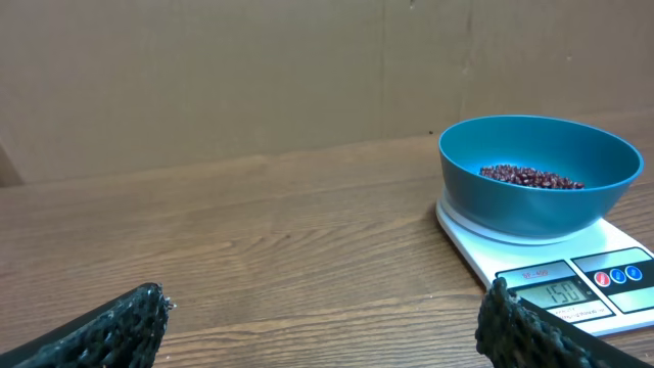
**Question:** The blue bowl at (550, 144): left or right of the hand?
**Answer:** right

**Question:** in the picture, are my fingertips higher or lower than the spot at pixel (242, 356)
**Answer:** higher

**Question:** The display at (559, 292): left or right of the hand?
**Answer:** right

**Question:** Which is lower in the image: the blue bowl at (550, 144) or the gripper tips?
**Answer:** the gripper tips

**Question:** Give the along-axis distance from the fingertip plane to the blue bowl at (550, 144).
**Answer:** approximately 28.5 centimeters

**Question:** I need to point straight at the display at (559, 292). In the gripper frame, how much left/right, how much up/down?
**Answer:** right: 19.1 centimeters, down: 12.7 centimeters

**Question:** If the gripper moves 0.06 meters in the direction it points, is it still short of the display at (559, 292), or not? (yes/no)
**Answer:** yes

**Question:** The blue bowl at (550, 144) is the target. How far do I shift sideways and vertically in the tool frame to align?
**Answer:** right: 25.1 centimeters, down: 5.1 centimeters

